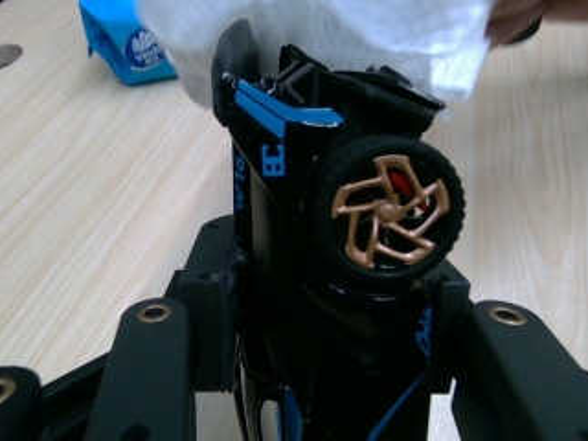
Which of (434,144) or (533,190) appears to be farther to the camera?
(434,144)

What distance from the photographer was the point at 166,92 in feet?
0.990

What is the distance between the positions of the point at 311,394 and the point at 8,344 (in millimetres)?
176

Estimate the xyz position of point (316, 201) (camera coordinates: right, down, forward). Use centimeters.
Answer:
(0.4, -0.3, 6.6)

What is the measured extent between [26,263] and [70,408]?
0.182 m

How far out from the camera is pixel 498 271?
0.654 feet

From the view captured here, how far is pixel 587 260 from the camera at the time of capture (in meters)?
0.202

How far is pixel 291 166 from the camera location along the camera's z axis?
7.1 centimetres

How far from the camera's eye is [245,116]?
0.256 feet

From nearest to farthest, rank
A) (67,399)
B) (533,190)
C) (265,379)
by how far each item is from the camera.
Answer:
(67,399) < (265,379) < (533,190)

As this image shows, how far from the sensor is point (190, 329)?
6.7cm

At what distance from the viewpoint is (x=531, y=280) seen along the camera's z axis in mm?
196

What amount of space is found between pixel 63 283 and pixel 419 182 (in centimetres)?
19.6

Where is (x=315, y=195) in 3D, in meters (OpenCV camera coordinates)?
(0.003, -0.004, 0.067)

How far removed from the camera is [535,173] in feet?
0.783

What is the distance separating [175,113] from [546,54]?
286mm

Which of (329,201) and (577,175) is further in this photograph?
(577,175)

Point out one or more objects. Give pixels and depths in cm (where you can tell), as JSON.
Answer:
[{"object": "gold-spoked wheel", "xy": [386, 214], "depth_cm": 6.9}, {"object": "white wet wipe", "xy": [359, 35]}]
